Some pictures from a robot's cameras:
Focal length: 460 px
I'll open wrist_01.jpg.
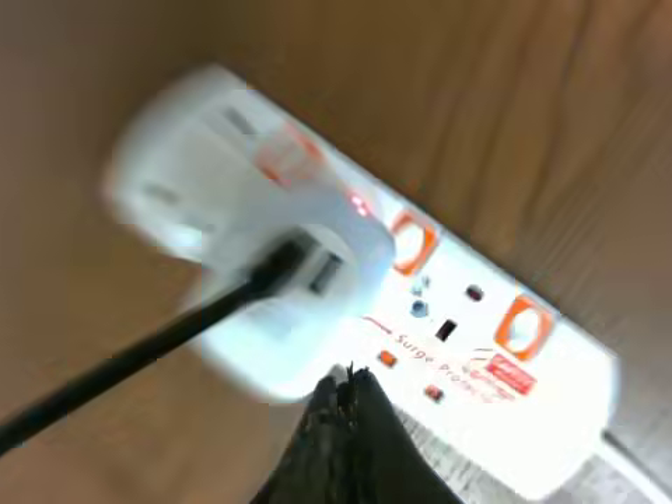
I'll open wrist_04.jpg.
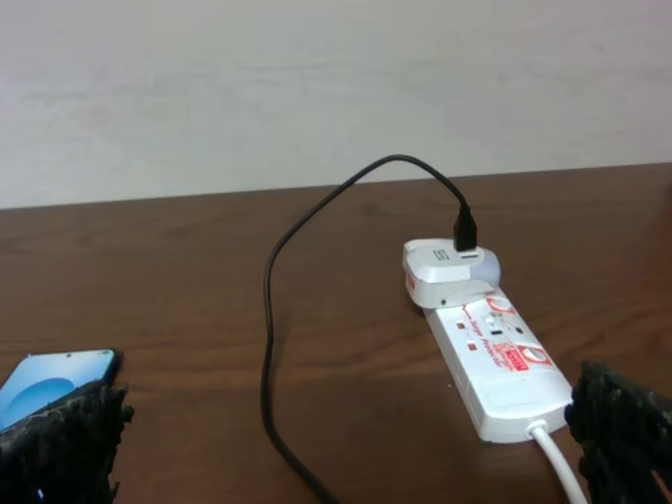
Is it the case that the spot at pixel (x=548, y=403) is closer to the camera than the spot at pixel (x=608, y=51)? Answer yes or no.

Yes.

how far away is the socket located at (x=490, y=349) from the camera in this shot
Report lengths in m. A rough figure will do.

0.31

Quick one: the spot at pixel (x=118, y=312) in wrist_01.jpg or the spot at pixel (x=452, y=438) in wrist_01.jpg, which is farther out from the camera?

spot at pixel (x=118, y=312) in wrist_01.jpg

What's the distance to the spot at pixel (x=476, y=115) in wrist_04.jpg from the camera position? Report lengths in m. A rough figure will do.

0.60

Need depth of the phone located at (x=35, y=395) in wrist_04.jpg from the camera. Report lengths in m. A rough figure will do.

0.31

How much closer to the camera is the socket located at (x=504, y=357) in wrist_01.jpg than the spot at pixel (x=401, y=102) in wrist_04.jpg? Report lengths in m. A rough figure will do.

0.42

